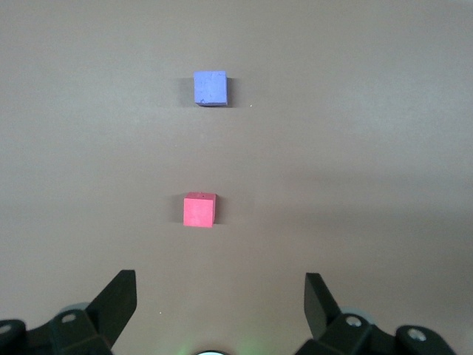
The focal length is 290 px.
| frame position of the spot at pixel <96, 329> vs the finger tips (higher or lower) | lower |
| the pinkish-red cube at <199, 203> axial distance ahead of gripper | 42.1 cm |
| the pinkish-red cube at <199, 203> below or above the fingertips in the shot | above |
